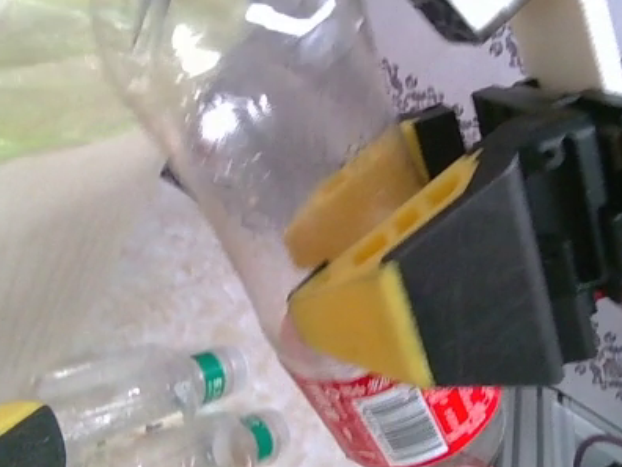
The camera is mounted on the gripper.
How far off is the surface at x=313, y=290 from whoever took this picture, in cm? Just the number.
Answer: 16.2
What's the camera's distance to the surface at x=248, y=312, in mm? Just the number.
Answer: 620
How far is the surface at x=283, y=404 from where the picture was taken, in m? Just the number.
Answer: 0.543
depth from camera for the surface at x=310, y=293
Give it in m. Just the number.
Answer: 0.162
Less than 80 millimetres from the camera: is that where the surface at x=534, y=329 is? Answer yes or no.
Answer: no
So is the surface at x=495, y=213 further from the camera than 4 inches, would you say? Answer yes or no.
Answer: yes
